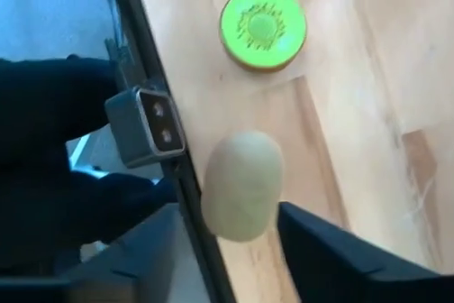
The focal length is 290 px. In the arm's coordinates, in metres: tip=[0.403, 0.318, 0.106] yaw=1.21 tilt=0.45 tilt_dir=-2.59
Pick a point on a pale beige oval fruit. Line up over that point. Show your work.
Pale beige oval fruit: at (241, 184)
Going straight down, the gripper lands at: (258, 188)
Error right in the picture ≈ -0.008 m
Error up in the picture ≈ 0.002 m
Picture right, in the arm's axes = (cos(yaw), sin(yaw)) = (cos(1.21), sin(1.21)) = (0.353, 0.936)
Picture up, in the arm's axes = (-sin(yaw), cos(yaw)) = (-0.936, 0.353)
Move = error right × picture right + error up × picture up = -0.008 × (0.353, 0.936) + 0.002 × (-0.936, 0.353) = (-0.005, -0.007) m
Target = tip + move = (0.403, 0.318) + (-0.005, -0.007) = (0.398, 0.311) m
Length of the move = √((-0.005)² + (-0.007)²) = 0.009 m
Lined up to begin with (within 0.02 m)? 0.009 < 0.02, so yes
